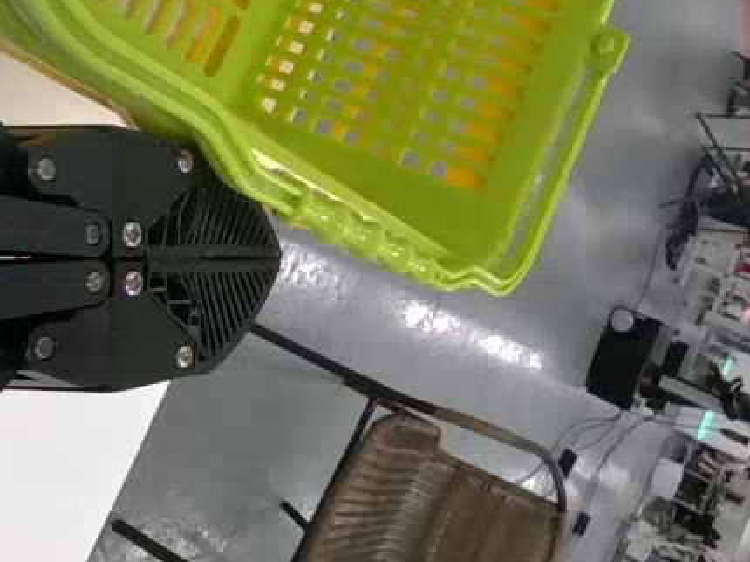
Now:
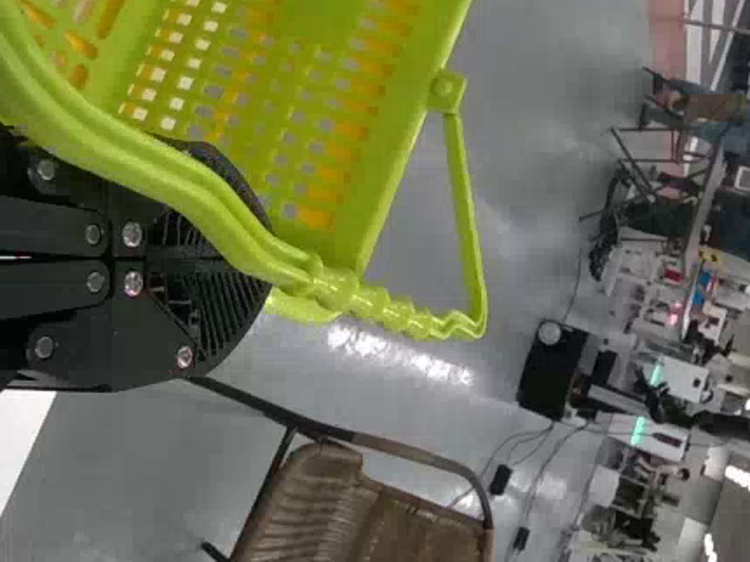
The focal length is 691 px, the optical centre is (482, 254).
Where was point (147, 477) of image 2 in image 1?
[234, 435]
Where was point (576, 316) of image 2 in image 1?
[648, 305]
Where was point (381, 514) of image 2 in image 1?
[455, 488]
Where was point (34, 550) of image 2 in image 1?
[131, 496]
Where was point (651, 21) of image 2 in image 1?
[744, 4]
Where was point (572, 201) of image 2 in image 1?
[653, 188]
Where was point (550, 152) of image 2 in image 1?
[633, 137]
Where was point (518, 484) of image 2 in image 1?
[581, 470]
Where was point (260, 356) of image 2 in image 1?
[343, 326]
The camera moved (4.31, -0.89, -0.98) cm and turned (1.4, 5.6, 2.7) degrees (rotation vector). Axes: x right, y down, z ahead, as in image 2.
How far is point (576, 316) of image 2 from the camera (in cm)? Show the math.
Match in image 1: (648, 305)
Lens distortion: small
Corrected for the turn = (648, 305) rotated by (-1.4, -5.6, -2.7) degrees = (581, 315)
Shift in x = 581 - 576 = 5 px, too small to triangulate
Depth by eye: about 538.7 cm
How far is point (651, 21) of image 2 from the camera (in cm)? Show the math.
Match in image 1: (744, 4)
Lens distortion: small
Corrected for the turn = (744, 4) rotated by (-1.4, -5.6, -2.7) degrees = (656, 20)
Shift in x = 656 - 651 = 5 px, too small to triangulate
Depth by eye: about 498.8 cm
